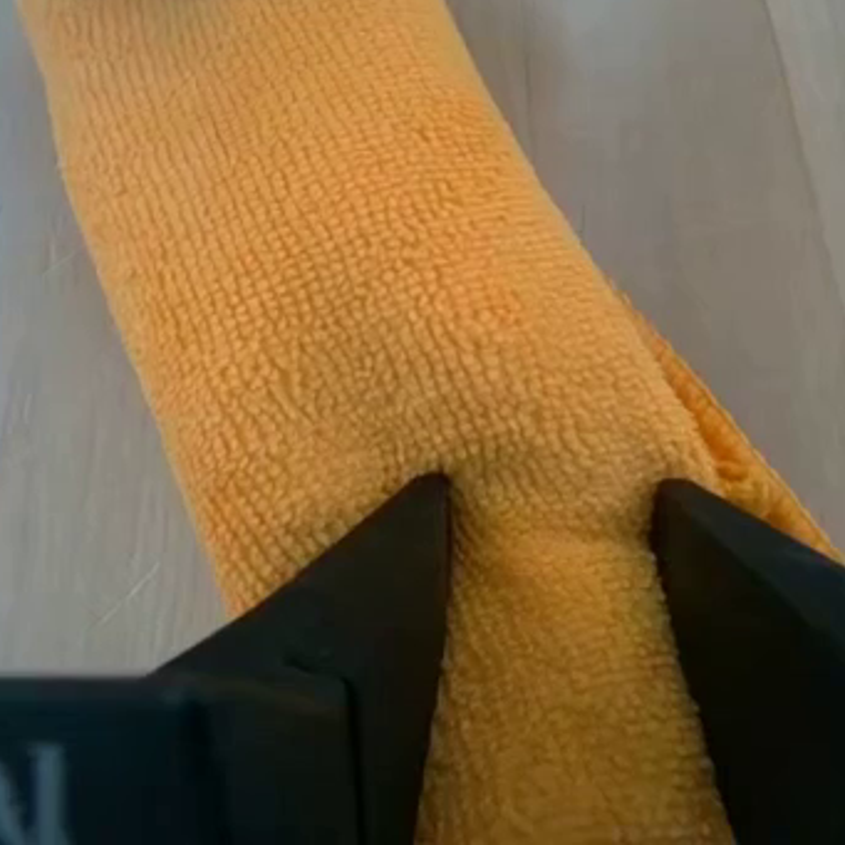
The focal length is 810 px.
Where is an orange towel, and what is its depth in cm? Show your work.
Position in the image: (382, 333)
Opposite edges: (196, 522), (581, 251)
Span in the image = √((581 − 196)² + (522 − 251)²) = 471 px
Real span ≈ 7.0 cm
Distance from the camera = focal length × real span ÷ span in the image = 810 × 7.0 ÷ 471 = 12.0 cm
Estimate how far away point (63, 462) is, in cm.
13.7
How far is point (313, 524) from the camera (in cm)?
10.9
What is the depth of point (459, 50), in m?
0.146
